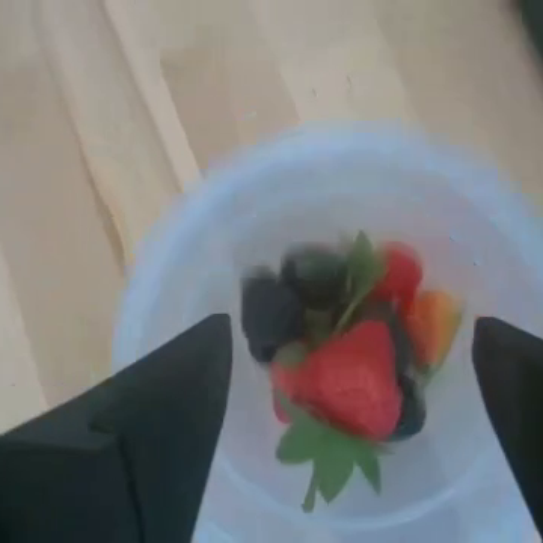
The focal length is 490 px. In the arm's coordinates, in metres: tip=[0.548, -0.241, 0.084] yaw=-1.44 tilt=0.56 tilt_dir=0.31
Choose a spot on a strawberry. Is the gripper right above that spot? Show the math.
Strawberry: at (397, 294)
Going straight down, the gripper lands at: (350, 353)
Gap right in the image ~ 0.013 m
Gap up in the image ~ 0.017 m
Image right, in the arm's axes = (cos(yaw), sin(yaw)) = (cos(-1.44), sin(-1.44)) = (0.130, -0.991)
Image up, in the arm's axes = (-sin(yaw), cos(yaw)) = (0.991, 0.130)
Move = gap right * image right + gap up * image up = 0.013 * (0.130, -0.991) + 0.017 * (0.991, 0.130) = (0.019, -0.011) m
Target = tip + move = (0.548, -0.241) + (0.019, -0.011) = (0.567, -0.252) m
Distance to move = sqrt(0.019**2 + (-0.011)**2) = 0.022 m
Lined up (within 0.02 m)? 0.022 >= 0.02, so no
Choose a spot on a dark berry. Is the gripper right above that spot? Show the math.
Dark berry: at (312, 264)
Going straight down, the gripper lands at: (350, 353)
Gap right in the image ~ -0.010 m
Gap up in the image ~ 0.024 m
Image right, in the arm's axes = (cos(yaw), sin(yaw)) = (cos(-1.44), sin(-1.44)) = (0.130, -0.991)
Image up, in the arm's axes = (-sin(yaw), cos(yaw)) = (0.991, 0.130)
Move = gap right * image right + gap up * image up = -0.010 * (0.130, -0.991) + 0.024 * (0.991, 0.130) = (0.022, 0.013) m
Target = tip + move = (0.548, -0.241) + (0.022, 0.013) = (0.570, -0.228) m
Distance to move = sqrt(0.022**2 + 0.013**2) = 0.026 m
Lined up (within 0.02 m)? 0.026 >= 0.02, so no
